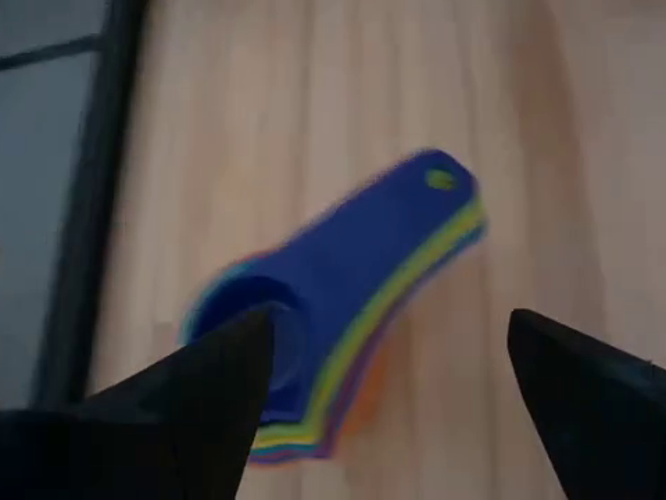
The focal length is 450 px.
Which of the stacked handles at pixel 421,209 and the surface at 505,261 is at the greater distance from the camera?
A. the stacked handles at pixel 421,209
B. the surface at 505,261
Answer: B
Which of the surface at 186,82 and the surface at 378,411 is at the greater distance from the camera?
A. the surface at 186,82
B. the surface at 378,411
Answer: A
Which of the surface at 61,402 and the surface at 540,339 is at the greater distance from the camera?
A. the surface at 540,339
B. the surface at 61,402
Answer: B
Guess how far the surface at 312,252 is from the lens.
A. 6 in
B. 4 in
C. 11 in
Answer: A
camera to the surface at 325,363 distance pls
A. 6 in
B. 4 in
C. 9 in
Answer: A
